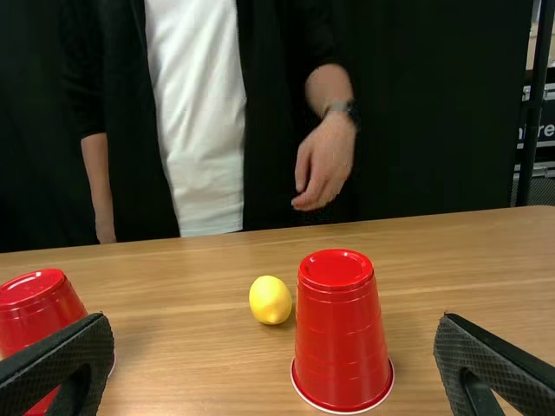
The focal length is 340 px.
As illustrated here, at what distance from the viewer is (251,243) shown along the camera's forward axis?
0.61 metres

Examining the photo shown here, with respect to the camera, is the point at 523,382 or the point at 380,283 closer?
the point at 523,382

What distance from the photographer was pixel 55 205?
2.565 feet

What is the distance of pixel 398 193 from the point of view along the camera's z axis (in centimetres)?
83.7

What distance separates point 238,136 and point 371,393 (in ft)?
1.58

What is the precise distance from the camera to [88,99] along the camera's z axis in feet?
2.16

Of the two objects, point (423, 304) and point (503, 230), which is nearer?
point (423, 304)

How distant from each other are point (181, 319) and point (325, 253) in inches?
8.89

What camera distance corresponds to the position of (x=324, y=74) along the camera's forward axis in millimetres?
613

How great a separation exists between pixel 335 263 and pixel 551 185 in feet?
6.52

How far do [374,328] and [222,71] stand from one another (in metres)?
0.49

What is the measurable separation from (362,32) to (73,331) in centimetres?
80.8

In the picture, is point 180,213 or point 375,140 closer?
point 180,213

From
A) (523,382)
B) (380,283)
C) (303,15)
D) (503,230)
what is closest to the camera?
(523,382)

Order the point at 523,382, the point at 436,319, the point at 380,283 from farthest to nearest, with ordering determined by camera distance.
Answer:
1. the point at 380,283
2. the point at 436,319
3. the point at 523,382

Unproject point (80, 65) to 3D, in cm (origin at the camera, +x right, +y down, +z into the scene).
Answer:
(-36.5, -27.5, 63.5)

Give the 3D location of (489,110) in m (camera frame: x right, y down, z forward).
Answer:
(0.511, -0.233, 0.783)

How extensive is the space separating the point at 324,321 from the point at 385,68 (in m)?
0.67

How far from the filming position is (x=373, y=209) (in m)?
0.85

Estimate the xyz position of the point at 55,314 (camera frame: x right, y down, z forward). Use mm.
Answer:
(-202, 98, 310)

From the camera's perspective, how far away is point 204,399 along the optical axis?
12.05 inches

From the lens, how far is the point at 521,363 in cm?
6.4

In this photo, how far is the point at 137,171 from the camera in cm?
65.0
